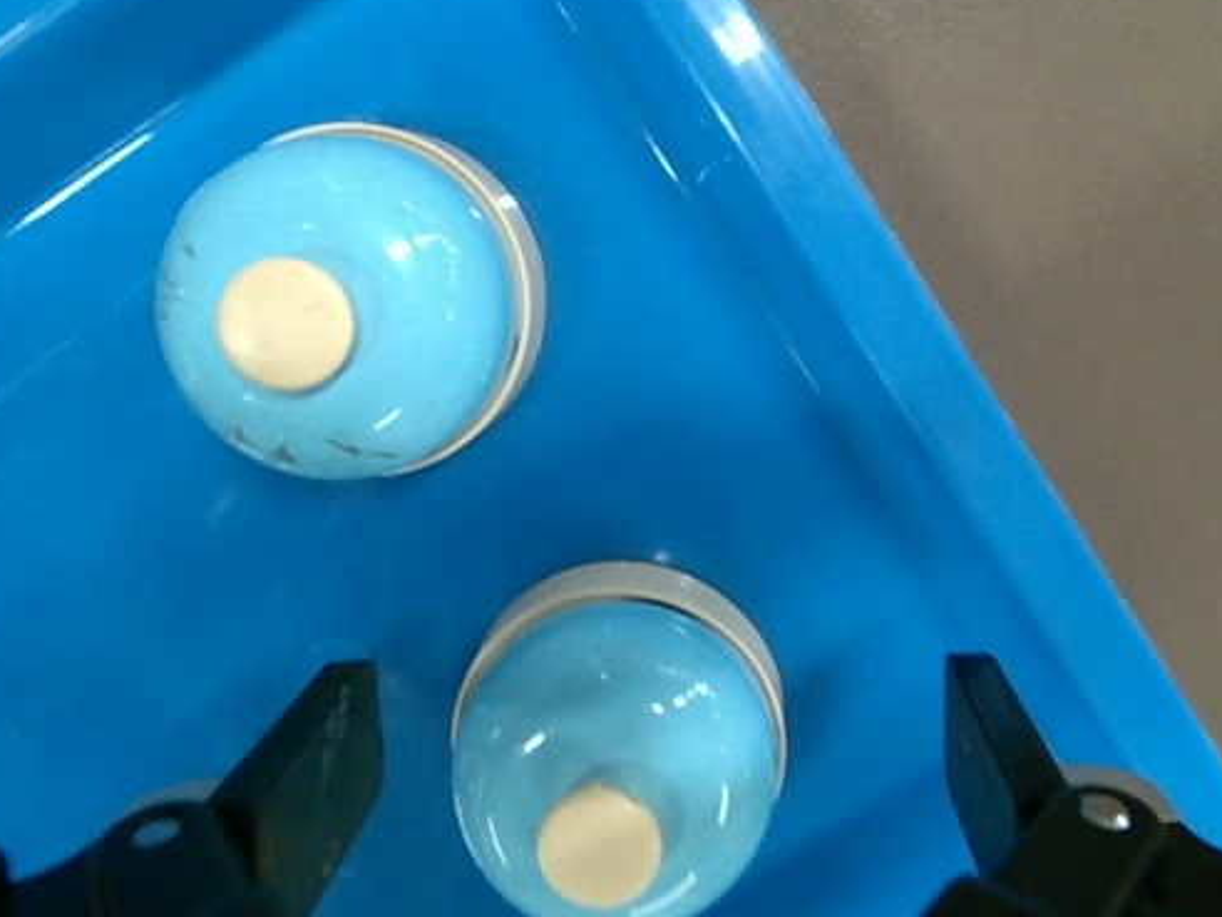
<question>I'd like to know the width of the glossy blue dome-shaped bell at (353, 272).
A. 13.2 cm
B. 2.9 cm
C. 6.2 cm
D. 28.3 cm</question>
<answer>C</answer>
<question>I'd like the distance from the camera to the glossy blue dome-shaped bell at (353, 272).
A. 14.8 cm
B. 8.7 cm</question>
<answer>A</answer>
